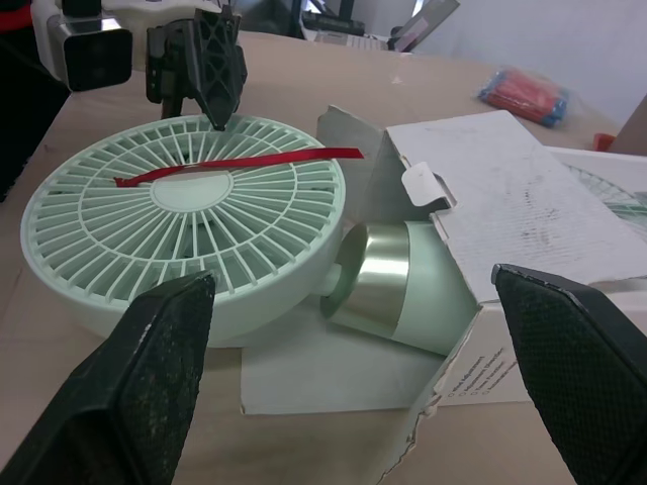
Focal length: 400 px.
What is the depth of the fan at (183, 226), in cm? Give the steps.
Physical size ≈ 13.2 cm
Opposite edges: (25, 212), (338, 241)
Size in the image = √((338 − 25)² + (241 − 212)²) = 314 px
Depth = focal length × physical size ÷ size in the image = 400 × 13.2 ÷ 314 = 16.8 cm
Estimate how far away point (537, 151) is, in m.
0.23
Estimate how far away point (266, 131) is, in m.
0.22
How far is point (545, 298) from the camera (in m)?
0.08
